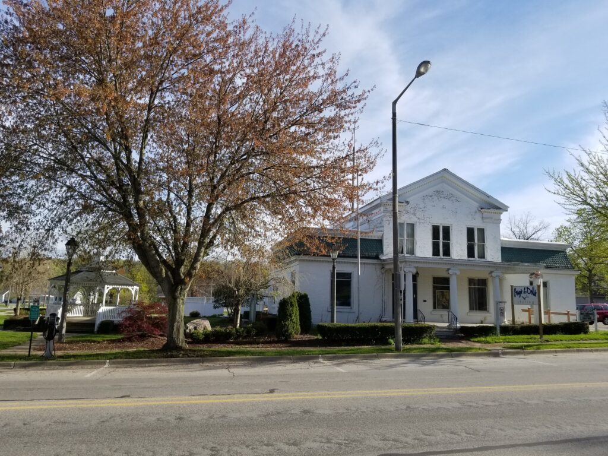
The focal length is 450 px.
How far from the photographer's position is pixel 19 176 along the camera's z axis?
12805mm

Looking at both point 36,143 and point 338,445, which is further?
point 36,143

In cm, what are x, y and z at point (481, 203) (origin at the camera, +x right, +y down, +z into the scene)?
(1064, -144, 2716)

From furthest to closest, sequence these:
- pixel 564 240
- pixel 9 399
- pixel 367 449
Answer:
pixel 564 240 → pixel 9 399 → pixel 367 449

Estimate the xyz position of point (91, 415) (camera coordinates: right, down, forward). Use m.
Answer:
(-3.00, 2.64, 6.38)

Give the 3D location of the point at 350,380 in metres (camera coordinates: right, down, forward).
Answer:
(1.00, 3.28, 9.70)

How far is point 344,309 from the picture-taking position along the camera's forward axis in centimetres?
2461

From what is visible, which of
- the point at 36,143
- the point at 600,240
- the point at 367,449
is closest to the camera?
the point at 367,449

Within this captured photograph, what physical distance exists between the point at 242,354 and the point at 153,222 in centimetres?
488

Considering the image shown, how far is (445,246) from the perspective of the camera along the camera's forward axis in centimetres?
2634

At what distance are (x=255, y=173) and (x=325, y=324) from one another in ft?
24.7

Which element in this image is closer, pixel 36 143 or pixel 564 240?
pixel 36 143

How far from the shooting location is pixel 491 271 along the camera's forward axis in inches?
979

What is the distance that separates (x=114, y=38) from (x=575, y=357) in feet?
56.3

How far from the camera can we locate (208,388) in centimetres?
866

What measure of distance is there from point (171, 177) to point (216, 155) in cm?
143

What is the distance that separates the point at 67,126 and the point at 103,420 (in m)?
8.64

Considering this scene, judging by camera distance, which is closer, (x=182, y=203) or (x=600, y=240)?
(x=182, y=203)

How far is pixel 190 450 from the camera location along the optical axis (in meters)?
4.91

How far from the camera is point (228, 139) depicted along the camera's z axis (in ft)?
42.1

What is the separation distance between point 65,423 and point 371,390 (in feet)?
16.7

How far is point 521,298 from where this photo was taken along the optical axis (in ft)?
68.7

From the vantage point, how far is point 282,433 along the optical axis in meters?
5.60
